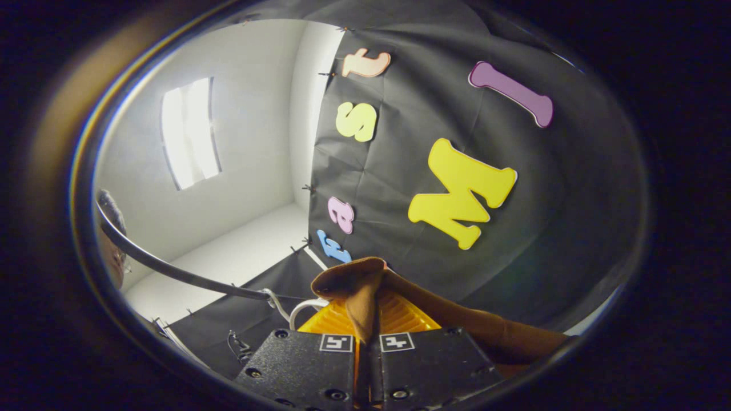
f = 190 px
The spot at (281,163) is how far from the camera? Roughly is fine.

~2.06 m.

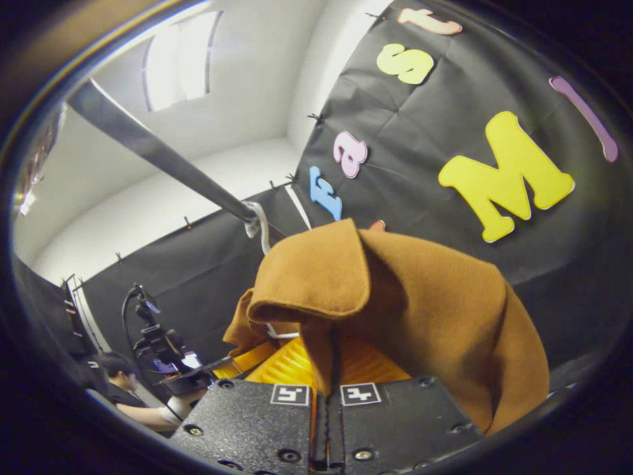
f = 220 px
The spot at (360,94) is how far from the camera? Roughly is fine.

~0.67 m.

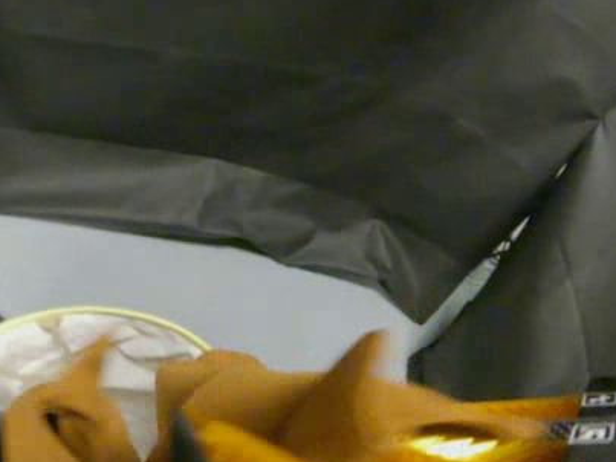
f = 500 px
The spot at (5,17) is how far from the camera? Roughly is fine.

~0.57 m.

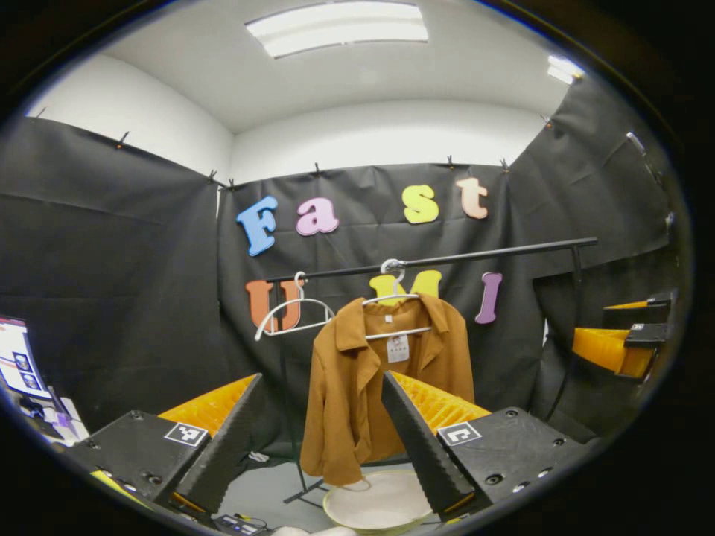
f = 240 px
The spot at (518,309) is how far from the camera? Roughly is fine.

~0.92 m.

